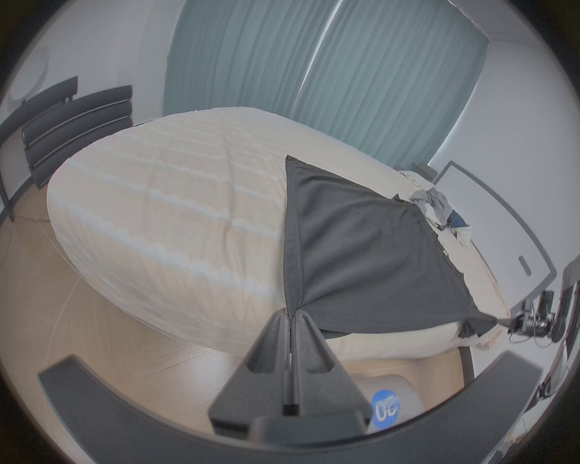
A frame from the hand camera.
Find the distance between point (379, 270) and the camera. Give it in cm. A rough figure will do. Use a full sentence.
Point (379, 270) sits 21 cm from the camera.

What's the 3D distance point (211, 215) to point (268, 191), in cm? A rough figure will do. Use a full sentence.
A string stretched from point (211, 215) to point (268, 191) would measure 11 cm.

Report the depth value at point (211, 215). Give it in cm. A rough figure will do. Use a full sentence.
The depth of point (211, 215) is 19 cm.

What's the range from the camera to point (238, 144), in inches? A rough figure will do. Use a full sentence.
The distance from the camera to point (238, 144) is 15 in.

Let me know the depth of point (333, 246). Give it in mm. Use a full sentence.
The distance between the lens and point (333, 246) is 207 mm.

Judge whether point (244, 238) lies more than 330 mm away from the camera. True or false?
False

